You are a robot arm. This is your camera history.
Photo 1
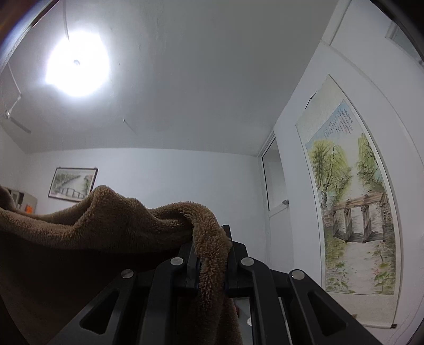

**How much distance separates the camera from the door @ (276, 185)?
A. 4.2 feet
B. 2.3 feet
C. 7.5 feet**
C

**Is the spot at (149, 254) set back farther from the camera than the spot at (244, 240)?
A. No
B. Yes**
A

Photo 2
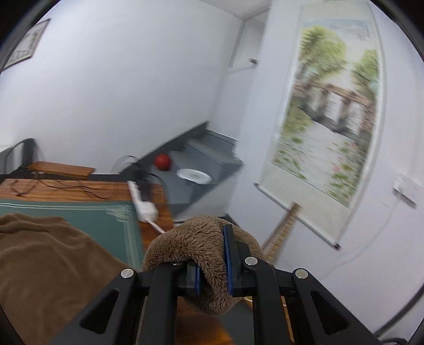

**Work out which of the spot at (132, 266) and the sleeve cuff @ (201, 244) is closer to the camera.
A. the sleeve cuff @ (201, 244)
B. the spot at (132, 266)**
A

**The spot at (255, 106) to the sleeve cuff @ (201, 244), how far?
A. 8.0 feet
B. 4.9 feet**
B

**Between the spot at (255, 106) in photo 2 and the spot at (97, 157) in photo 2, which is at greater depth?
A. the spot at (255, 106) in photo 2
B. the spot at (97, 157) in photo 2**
B

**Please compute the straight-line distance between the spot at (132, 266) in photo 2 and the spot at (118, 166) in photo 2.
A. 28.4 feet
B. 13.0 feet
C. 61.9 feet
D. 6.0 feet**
D

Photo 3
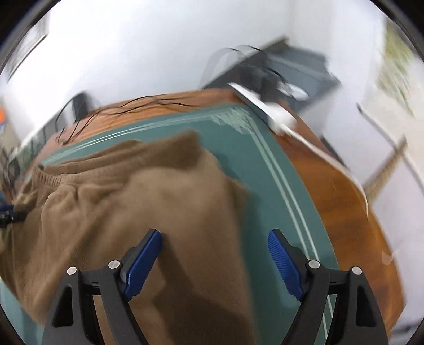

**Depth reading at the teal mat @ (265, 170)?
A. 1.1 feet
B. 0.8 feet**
B

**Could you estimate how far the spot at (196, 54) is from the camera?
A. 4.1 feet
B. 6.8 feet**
A

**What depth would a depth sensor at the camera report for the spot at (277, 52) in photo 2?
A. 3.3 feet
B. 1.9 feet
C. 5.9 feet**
A

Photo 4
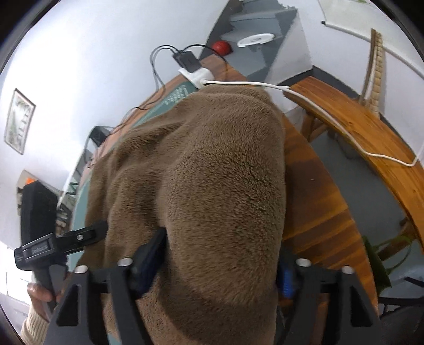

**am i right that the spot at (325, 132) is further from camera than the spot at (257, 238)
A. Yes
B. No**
A

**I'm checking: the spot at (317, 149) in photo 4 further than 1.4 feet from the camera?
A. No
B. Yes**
B

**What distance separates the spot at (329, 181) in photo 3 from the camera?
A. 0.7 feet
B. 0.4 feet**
A

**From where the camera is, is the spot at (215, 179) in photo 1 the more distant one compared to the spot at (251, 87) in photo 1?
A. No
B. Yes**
B

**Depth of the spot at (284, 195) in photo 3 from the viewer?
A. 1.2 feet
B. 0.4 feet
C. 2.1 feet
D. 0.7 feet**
D

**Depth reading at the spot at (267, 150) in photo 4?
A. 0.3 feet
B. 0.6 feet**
A

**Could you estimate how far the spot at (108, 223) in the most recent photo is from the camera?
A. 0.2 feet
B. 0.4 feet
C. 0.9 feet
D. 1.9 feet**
B

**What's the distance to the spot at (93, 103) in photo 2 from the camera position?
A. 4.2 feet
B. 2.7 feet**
A

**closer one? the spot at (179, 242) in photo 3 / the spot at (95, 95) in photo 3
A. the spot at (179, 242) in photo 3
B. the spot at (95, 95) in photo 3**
A

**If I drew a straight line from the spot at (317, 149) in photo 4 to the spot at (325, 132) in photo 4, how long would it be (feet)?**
0.5 feet

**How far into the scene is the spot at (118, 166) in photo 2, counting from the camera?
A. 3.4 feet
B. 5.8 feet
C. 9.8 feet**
B

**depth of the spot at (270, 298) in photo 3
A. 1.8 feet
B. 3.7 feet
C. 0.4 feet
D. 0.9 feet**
C

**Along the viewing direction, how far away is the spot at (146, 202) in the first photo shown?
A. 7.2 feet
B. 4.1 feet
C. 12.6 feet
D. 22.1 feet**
A

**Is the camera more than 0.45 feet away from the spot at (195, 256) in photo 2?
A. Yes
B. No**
B

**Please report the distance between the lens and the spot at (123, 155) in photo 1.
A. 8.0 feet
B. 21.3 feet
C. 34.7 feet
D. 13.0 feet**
A

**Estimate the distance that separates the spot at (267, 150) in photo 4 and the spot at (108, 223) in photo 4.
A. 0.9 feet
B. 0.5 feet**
B

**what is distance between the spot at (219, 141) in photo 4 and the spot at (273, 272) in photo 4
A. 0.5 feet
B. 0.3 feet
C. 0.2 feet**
B

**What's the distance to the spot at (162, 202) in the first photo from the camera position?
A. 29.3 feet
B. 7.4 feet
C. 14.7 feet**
B

